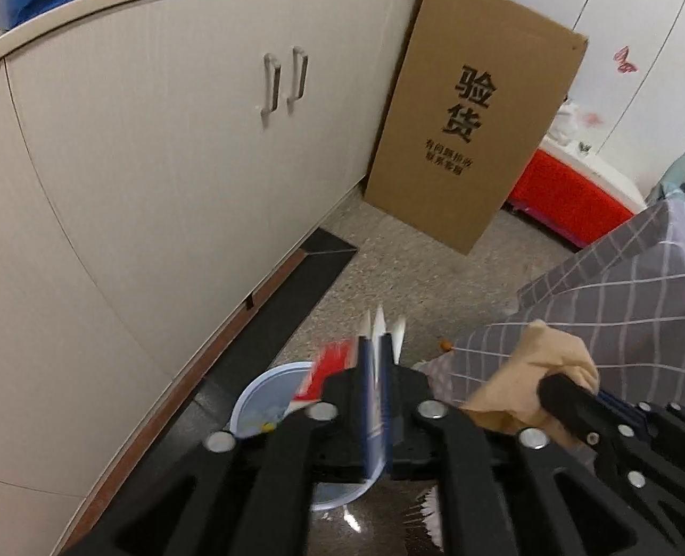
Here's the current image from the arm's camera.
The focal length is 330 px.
<question>The surface at <272, 441> or the surface at <155, 146>: which one is nearer the camera?</question>
<answer>It looks like the surface at <272, 441> is nearer.</answer>
<question>distance camera the surface at <115, 437>
I need it in centimetres.</question>
<answer>48.4 cm from the camera.</answer>
<question>How far away from the viewer does the surface at <619, 303> sit? I need it in centimetres.</question>
<answer>Roughly 20.4 cm.</answer>
